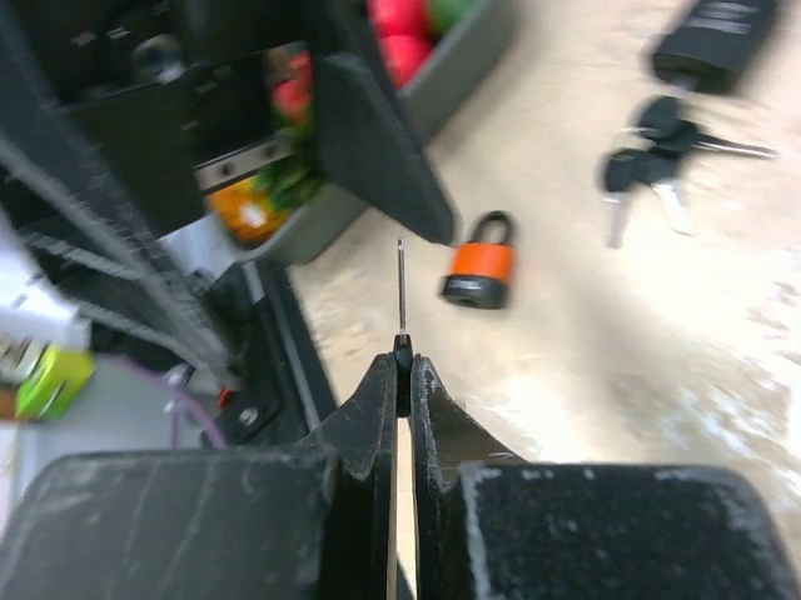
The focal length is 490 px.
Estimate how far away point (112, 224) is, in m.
0.114
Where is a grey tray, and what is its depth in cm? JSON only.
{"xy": [471, 49], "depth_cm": 37.2}
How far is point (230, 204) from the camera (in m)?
0.428
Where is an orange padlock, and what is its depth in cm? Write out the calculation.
Location: (479, 280)
Opposite edges: (455, 254), (512, 263)
Size in the image = sqrt((512 - 455)**2 + (263 - 254)**2) = 58 px
Actual size ~ 4.1 cm
Distance from the camera = focal length * actual size / size in the image = 490 * 4.1 / 58 = 34.6 cm
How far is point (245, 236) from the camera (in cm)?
45.0
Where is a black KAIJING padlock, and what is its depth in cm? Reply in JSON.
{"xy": [707, 49], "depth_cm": 27.4}
